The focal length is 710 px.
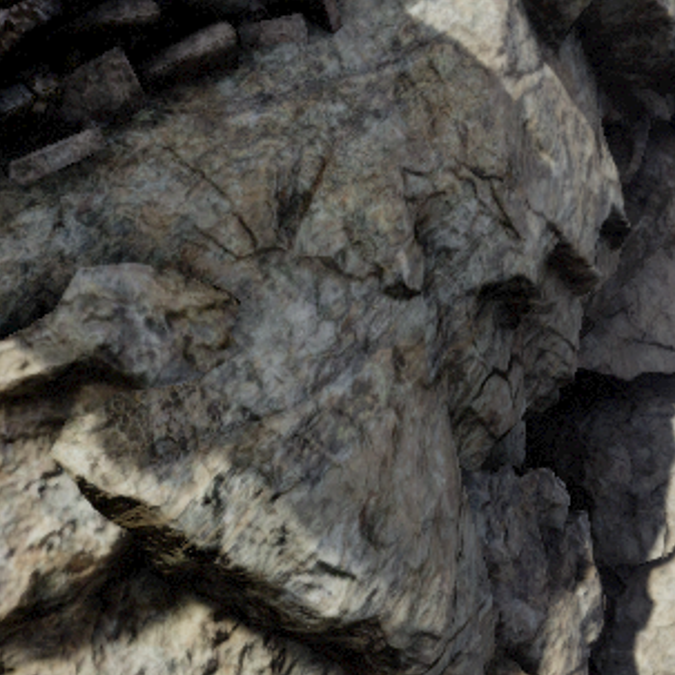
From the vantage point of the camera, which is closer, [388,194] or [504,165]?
[388,194]

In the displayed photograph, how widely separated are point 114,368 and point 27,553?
3.52 ft

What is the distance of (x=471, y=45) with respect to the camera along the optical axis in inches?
252

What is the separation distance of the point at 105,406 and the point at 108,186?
1.46 m

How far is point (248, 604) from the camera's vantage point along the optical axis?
14.4ft

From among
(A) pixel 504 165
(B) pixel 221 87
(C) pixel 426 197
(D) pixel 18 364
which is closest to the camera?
(D) pixel 18 364

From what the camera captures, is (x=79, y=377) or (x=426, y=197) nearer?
(x=79, y=377)

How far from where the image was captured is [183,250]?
4.36m

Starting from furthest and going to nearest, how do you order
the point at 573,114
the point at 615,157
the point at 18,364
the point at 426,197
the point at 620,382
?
the point at 620,382 > the point at 615,157 > the point at 573,114 > the point at 426,197 > the point at 18,364

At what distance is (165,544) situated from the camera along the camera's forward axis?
154 inches

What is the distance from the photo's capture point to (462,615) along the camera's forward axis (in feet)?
18.4

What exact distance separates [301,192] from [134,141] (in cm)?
118

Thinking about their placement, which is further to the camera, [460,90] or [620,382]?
[620,382]

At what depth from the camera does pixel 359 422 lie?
4.69 m

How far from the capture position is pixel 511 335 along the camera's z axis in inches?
266

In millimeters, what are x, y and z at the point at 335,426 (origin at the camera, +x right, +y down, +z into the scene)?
(-43, 556, 4540)

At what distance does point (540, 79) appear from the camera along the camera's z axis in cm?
727

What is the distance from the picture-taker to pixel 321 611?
171 inches

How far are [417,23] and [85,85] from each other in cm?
314

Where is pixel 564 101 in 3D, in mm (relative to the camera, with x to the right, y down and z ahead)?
(2370, -2544, 7988)

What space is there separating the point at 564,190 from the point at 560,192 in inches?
5.5

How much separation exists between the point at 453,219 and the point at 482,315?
88 cm

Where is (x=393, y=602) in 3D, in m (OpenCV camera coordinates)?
(0.32, 1.68, 4.67)
